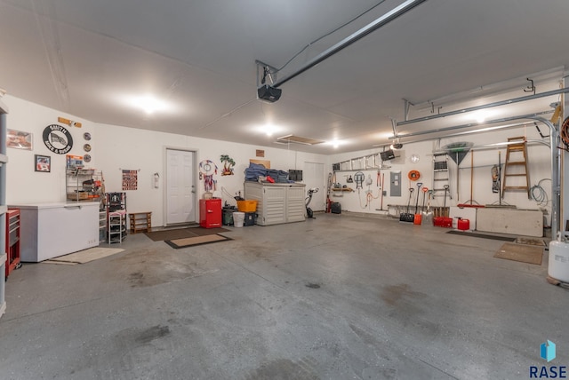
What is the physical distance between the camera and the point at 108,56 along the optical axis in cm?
260

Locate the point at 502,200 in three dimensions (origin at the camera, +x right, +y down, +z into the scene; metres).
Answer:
(5.73, 0.27, 6.02)

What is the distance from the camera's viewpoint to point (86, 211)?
405 cm

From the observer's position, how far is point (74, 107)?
4.30m

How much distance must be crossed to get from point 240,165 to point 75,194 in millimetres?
4285

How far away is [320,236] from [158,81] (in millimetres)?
4316

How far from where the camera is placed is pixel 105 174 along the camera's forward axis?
18.0ft

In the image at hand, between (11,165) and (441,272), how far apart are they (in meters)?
6.84

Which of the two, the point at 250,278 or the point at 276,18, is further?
the point at 250,278

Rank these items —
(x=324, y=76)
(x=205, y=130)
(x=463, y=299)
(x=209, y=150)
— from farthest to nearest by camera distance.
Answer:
1. (x=209, y=150)
2. (x=205, y=130)
3. (x=324, y=76)
4. (x=463, y=299)

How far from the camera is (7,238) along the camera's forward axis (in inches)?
114

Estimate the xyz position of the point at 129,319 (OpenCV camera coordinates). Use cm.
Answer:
(-134, 112, 198)

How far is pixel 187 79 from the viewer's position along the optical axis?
318cm

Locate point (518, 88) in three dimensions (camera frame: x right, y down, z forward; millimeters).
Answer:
(3485, -1514, 3412)

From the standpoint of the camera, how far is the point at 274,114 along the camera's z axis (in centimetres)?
467

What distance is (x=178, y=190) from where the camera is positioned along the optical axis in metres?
6.66

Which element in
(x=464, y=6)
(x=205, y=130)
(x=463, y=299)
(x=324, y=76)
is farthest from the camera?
(x=205, y=130)

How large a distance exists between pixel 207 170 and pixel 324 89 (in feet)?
15.6

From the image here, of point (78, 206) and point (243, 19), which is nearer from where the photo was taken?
point (243, 19)

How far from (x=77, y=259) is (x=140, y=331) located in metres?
2.64

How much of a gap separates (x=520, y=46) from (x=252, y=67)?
9.61ft

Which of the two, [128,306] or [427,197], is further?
[427,197]

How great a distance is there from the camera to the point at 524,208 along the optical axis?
18.7 ft
